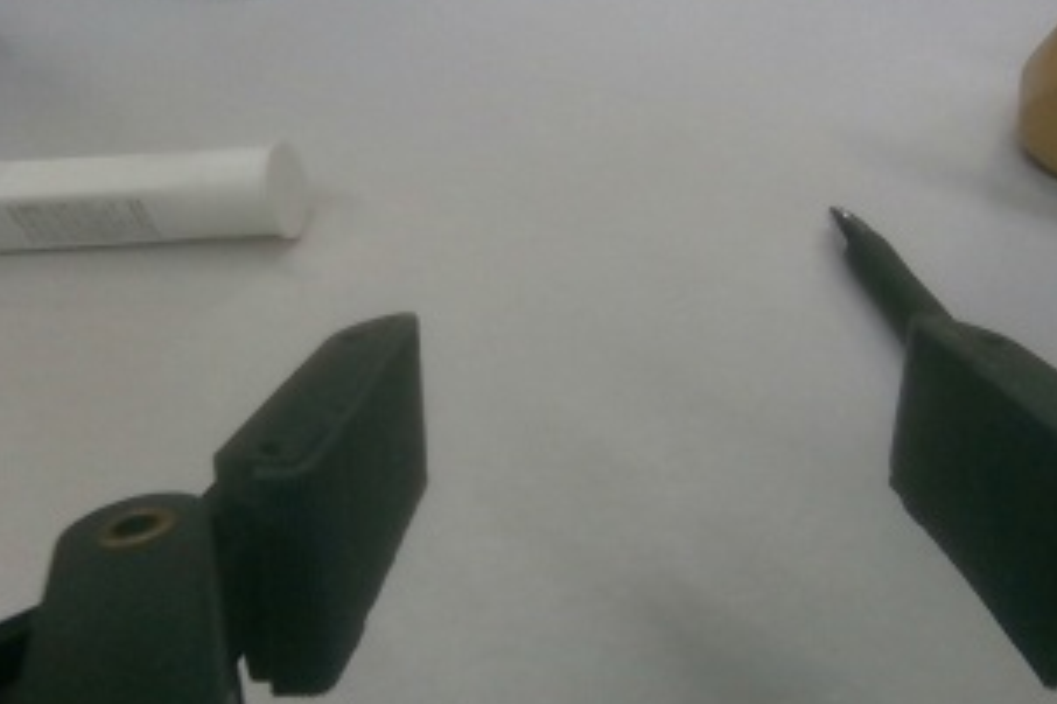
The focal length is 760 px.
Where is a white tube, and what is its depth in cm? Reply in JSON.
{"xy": [85, 201], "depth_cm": 20.4}
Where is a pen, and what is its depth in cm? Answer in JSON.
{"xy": [897, 288], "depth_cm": 18.5}
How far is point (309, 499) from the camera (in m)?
0.07
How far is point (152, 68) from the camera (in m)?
0.29
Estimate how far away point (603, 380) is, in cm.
17.8
